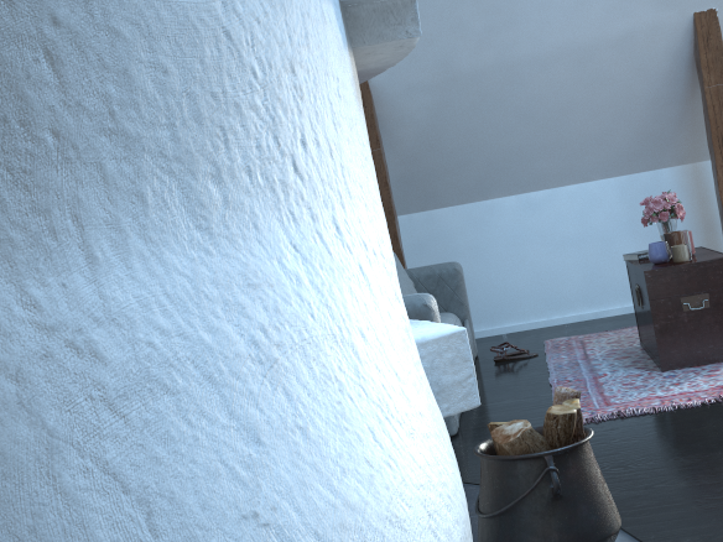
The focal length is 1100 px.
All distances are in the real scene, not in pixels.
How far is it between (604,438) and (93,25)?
9.73 feet

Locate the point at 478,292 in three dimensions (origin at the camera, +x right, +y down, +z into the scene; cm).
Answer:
(83, 15, 777)

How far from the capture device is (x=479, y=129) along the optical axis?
23.9 ft

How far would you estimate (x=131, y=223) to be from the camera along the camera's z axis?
1666mm

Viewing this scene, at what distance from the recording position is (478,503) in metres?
3.02

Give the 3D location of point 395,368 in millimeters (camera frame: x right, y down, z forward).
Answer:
(64, 180, 2057)

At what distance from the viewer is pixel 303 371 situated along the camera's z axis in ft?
5.74

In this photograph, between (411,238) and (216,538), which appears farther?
(411,238)

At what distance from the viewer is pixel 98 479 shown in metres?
1.41

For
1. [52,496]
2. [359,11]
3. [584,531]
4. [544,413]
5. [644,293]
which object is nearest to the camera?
[52,496]

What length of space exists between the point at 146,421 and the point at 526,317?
6.41 m

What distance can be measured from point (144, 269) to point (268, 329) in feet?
0.72

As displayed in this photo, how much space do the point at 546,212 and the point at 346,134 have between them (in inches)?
218

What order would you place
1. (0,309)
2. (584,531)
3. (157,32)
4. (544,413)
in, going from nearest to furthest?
(0,309), (157,32), (584,531), (544,413)

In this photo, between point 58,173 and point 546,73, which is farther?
point 546,73

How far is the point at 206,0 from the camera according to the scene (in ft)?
6.07

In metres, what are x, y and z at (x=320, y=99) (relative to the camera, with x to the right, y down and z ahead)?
(-0.08, -0.34, 2.16)

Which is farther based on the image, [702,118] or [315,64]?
[702,118]

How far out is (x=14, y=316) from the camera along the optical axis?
1489 millimetres

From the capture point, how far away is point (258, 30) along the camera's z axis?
1.96 m

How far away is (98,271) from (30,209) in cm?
13

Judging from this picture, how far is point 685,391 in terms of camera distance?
4680 mm

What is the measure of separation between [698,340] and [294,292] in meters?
3.77
